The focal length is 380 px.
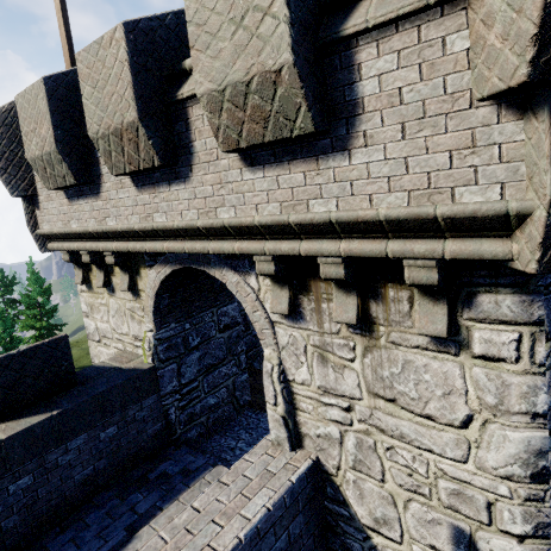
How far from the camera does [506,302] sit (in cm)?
349

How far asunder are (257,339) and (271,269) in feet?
25.3

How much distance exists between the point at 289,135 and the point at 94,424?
5.96m

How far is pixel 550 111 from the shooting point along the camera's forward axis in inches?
95.1

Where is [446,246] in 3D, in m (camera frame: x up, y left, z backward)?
(0.27, -1.53, -3.31)

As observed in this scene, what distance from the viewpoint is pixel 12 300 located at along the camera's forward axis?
1737 inches

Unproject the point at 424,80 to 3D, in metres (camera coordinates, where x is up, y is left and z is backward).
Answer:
(1.64, -1.25, -2.98)

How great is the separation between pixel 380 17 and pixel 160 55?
3.21 m

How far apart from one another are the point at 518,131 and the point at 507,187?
0.42 meters

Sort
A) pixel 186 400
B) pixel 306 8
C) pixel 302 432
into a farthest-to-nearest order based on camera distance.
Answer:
1. pixel 186 400
2. pixel 302 432
3. pixel 306 8

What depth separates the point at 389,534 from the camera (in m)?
5.13

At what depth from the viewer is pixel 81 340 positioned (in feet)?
184

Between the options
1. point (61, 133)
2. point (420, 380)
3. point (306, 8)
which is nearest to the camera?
point (306, 8)

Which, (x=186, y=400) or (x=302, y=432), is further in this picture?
(x=186, y=400)

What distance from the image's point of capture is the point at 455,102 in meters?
2.88

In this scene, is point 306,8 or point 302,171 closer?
point 306,8

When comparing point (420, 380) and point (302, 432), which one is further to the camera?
point (302, 432)

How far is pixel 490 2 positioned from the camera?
2.41 meters

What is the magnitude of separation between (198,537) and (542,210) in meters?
4.79

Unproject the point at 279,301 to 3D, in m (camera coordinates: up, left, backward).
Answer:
(-0.32, -0.06, -5.14)

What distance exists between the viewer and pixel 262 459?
5.67 meters

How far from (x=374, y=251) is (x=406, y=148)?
1049 mm

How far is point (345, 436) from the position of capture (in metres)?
5.19
